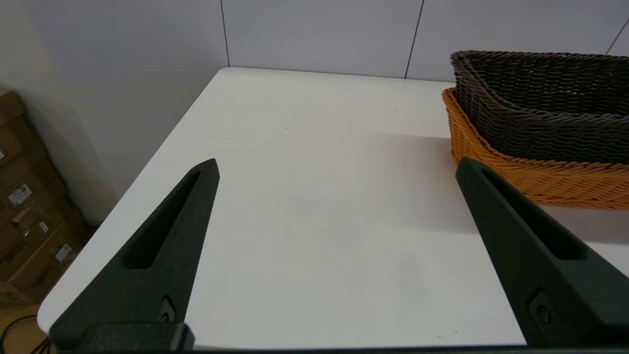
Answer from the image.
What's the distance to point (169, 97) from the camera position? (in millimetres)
759 mm
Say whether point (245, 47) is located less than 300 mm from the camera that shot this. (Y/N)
N
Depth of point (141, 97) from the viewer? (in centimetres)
76.1 cm
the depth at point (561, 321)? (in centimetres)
7.1 cm
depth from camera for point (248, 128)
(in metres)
0.511 m
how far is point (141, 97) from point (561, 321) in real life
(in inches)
34.5 in
